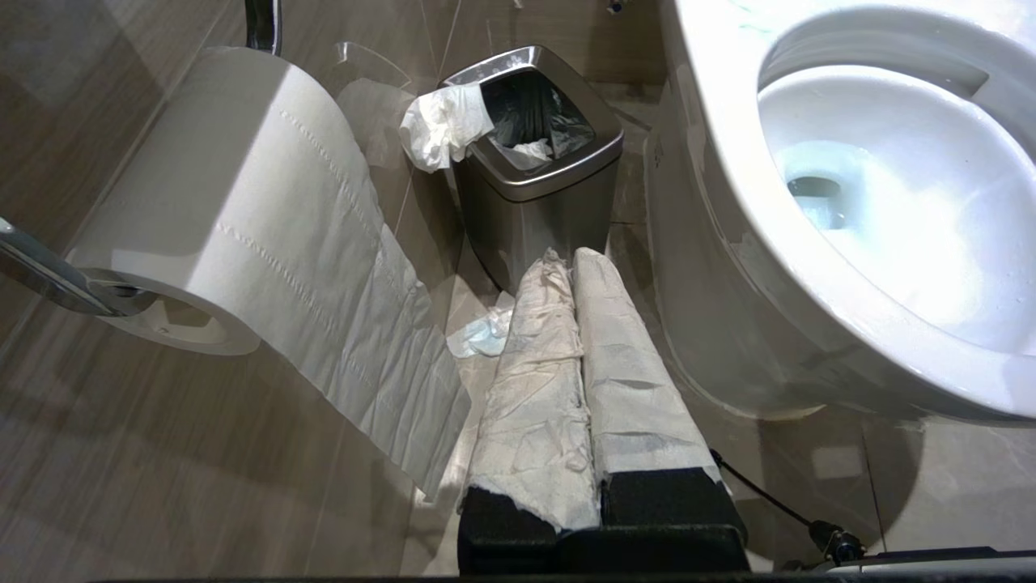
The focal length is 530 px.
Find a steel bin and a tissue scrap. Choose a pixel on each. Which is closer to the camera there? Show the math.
Steel bin: at (534, 203), depth ≈ 64.3 cm
Tissue scrap: at (486, 333), depth ≈ 85.7 cm
Comparison: 64.3 < 85.7
Closer to the camera: steel bin
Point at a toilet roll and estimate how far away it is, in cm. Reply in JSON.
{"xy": [218, 203], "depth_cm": 17.6}
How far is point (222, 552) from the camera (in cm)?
34.2
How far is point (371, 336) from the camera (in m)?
0.278
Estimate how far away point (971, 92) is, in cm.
54.9
